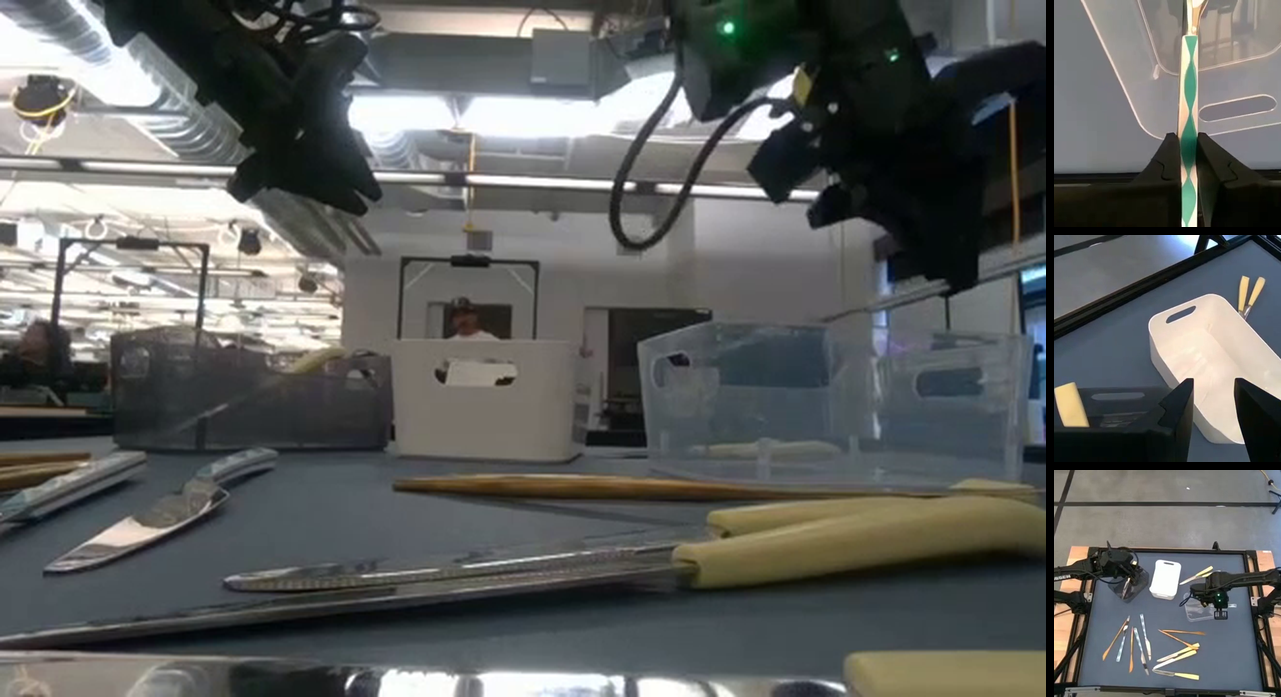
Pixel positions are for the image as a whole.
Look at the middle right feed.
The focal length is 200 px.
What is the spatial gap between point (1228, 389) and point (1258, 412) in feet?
0.867

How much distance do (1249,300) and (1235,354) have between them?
16.7 centimetres

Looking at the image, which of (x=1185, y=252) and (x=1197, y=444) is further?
(x=1185, y=252)

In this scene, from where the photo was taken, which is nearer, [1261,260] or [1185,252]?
[1261,260]

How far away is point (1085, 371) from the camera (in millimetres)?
311

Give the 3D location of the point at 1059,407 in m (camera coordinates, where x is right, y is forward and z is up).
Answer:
(-0.098, 0.199, -0.054)

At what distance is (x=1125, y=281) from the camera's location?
156.7 cm

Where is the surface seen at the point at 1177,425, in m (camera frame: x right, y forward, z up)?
(0.003, 0.060, -0.023)

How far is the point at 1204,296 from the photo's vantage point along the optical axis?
0.314 meters

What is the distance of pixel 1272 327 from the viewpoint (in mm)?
413

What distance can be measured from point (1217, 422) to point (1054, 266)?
64.46 inches

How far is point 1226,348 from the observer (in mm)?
357

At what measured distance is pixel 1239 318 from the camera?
12.00 inches

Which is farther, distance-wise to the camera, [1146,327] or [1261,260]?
[1261,260]

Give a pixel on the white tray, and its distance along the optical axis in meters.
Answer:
[1218, 362], 0.348 meters

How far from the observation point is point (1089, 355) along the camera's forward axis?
1.065 feet

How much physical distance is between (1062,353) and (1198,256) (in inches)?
13.82

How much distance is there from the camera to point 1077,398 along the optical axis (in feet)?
0.671
